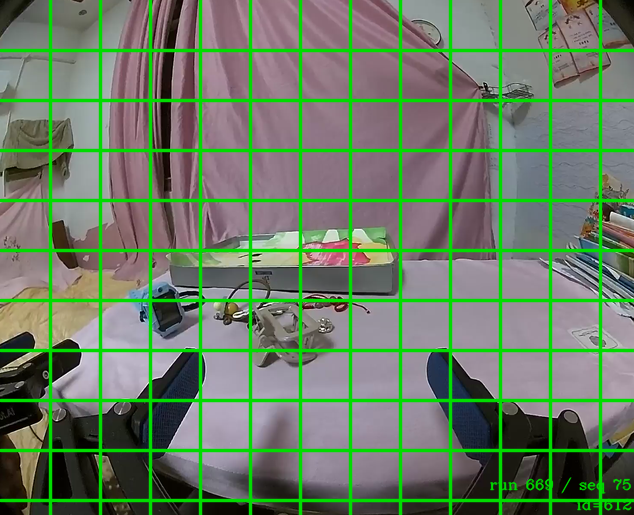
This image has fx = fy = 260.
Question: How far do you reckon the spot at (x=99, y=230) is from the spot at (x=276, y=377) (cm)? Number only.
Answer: 223.3

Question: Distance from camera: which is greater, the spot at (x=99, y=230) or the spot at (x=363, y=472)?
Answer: spot at (x=99, y=230)

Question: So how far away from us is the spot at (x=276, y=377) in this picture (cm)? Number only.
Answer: 18.4

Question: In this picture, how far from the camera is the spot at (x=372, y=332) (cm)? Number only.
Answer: 23.8

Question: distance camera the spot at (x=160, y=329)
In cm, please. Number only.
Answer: 22.7

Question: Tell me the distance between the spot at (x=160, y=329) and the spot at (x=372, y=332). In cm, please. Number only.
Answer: 21.3

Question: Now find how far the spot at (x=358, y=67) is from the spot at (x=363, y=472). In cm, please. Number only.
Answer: 135.3

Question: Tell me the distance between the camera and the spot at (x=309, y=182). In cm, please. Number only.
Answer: 113.6

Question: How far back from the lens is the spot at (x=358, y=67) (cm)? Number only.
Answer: 99.1

